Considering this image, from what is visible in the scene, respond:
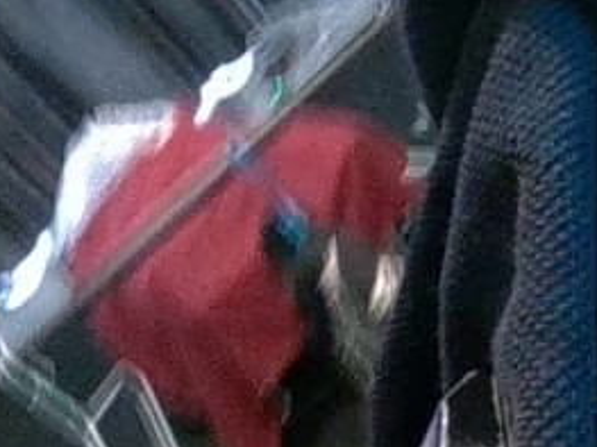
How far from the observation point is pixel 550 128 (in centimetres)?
7.7

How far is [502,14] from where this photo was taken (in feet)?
0.28

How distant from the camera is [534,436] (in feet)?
0.23

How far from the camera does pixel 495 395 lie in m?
0.07

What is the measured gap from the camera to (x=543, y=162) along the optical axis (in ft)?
0.25

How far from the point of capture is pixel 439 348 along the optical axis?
101mm
